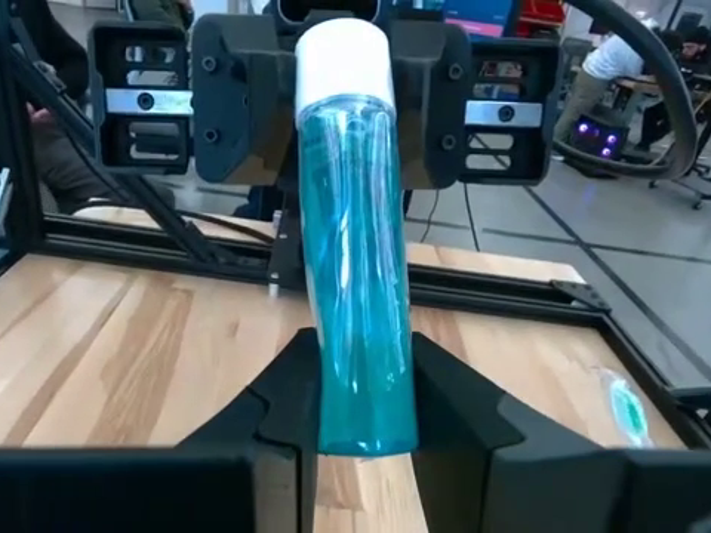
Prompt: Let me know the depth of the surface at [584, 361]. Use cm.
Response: 57.6 cm.

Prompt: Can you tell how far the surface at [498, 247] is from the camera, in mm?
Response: 2918 mm.

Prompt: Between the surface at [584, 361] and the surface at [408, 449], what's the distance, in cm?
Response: 55.8 cm.

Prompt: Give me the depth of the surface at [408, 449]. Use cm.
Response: 8.5 cm.

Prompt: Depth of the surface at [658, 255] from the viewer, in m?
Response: 3.240 m.

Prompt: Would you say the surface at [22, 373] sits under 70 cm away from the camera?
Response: Yep.

